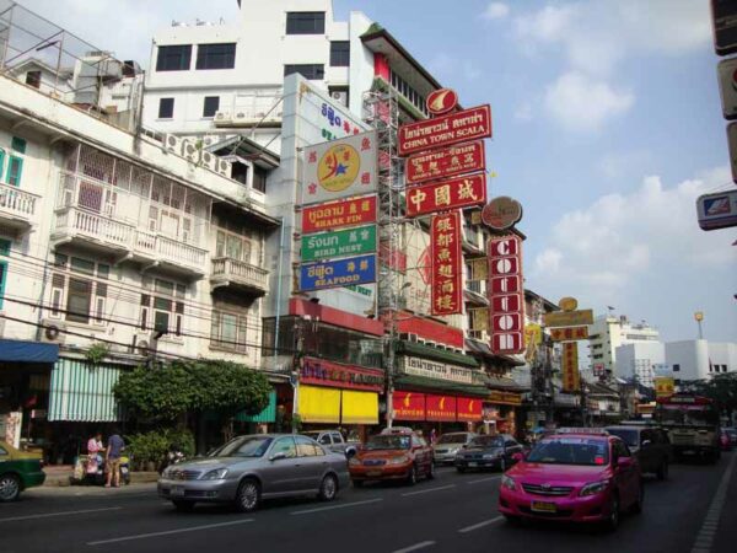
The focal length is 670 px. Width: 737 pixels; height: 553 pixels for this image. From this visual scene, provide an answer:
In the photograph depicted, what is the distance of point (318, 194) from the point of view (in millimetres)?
28891

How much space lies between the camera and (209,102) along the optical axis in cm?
4788

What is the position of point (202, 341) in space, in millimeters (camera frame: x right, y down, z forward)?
(-6668, 2584, 26766)

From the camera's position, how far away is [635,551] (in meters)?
9.14

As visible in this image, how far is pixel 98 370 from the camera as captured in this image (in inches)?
846

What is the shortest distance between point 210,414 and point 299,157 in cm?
1276

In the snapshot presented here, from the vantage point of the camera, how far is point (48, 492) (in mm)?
17516

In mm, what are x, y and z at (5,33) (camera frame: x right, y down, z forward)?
(-11894, -7949, 21891)

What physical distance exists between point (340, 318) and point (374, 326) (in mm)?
3392

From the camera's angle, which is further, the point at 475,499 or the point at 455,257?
the point at 455,257

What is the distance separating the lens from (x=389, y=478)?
19.4m

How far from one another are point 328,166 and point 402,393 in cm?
1470

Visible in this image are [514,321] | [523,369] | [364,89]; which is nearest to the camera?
[514,321]

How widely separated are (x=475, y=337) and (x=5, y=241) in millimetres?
38630

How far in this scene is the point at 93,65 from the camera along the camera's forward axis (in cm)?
2516

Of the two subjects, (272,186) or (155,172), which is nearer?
(155,172)

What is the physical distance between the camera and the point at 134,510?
13.1m

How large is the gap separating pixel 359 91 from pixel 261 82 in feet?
23.5

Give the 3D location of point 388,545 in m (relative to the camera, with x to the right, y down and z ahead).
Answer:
(0.28, 3.73, 9.28)

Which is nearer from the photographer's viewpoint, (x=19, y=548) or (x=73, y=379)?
(x=19, y=548)

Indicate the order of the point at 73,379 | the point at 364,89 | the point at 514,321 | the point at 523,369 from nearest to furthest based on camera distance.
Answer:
1. the point at 73,379
2. the point at 514,321
3. the point at 364,89
4. the point at 523,369

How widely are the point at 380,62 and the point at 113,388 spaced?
113ft

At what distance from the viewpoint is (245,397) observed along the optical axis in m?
24.6
